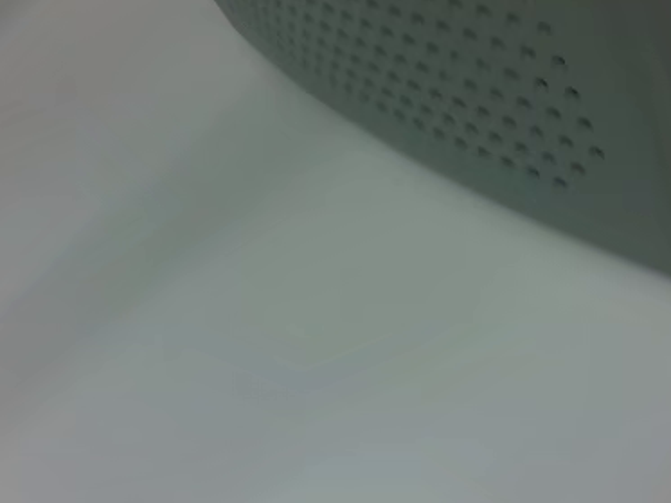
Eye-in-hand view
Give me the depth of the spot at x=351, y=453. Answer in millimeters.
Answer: 331 mm
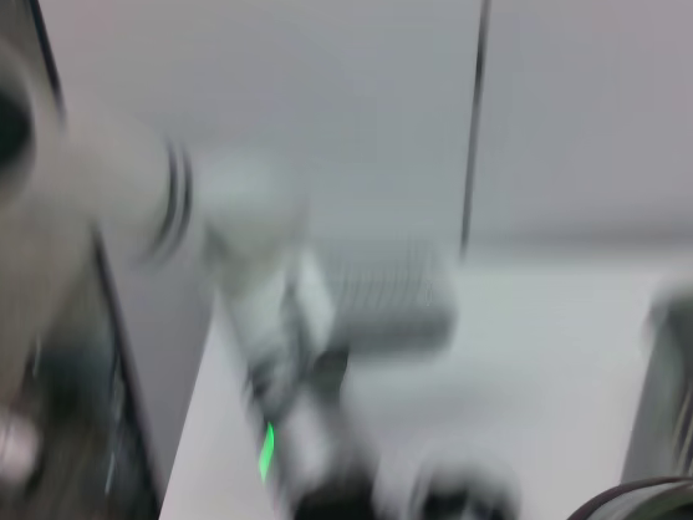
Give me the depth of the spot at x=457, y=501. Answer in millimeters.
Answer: 549 mm
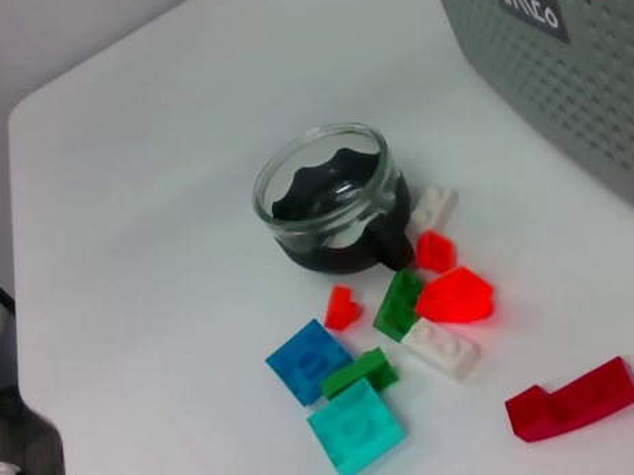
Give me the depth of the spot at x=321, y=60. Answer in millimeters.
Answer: 590 mm
